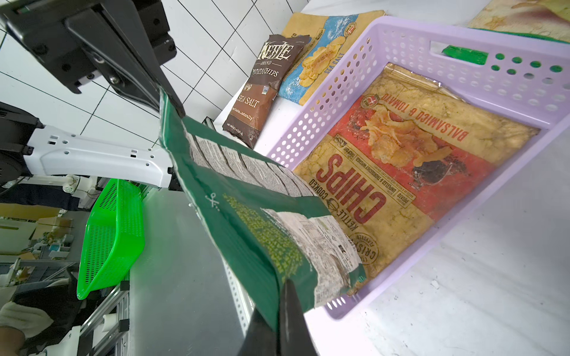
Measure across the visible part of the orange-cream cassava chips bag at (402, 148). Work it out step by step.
Actual size ≈ 21.0 cm
Endpoints: (358, 98), (453, 205)
Apparent size = √((453 − 358)² + (205 − 98)²) = 143 px
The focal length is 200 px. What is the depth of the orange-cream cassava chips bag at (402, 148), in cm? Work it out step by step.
Distance from the camera = focal length × actual size / apparent size = 200 × 21.0 / 143 = 29.4 cm
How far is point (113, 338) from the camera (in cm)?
56.7
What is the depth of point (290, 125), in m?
0.346
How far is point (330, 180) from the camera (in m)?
0.342
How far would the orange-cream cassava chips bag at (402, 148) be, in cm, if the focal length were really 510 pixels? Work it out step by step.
Distance from the camera = focal length × actual size / apparent size = 510 × 21.0 / 143 = 74.9 cm
